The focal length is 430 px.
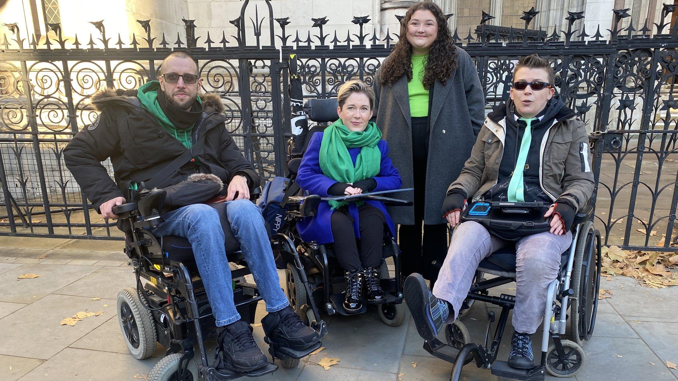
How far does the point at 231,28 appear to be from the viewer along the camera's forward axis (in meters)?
8.91

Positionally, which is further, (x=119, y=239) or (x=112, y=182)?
(x=119, y=239)

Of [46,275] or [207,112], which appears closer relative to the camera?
[207,112]

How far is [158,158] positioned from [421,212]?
6.22 ft

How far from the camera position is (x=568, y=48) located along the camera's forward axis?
3.79 metres

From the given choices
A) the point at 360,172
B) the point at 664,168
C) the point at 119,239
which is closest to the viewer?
the point at 360,172

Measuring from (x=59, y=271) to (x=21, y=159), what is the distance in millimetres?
1956

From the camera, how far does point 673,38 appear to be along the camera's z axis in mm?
3666

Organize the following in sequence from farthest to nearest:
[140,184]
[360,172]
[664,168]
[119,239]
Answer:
[664,168] > [119,239] > [360,172] > [140,184]

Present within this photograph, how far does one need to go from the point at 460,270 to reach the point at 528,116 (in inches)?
41.3

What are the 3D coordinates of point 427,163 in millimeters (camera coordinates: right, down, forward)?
(640, -198, 3102)

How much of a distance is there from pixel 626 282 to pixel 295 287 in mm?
2869

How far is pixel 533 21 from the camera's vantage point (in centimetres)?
1218

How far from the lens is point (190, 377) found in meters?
2.33

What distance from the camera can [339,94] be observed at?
2.96 meters

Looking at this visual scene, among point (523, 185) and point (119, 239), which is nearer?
point (523, 185)

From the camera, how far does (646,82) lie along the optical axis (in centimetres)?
387

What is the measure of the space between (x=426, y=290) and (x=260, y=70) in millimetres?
6436

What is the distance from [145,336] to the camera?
8.43 feet

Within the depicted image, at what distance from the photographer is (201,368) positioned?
6.98 feet

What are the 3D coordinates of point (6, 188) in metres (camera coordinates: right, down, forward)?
(-3.61, -0.02, 4.65)

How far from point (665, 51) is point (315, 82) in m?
3.17

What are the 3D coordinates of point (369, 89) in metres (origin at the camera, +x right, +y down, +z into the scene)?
(0.21, -0.70, 2.96)
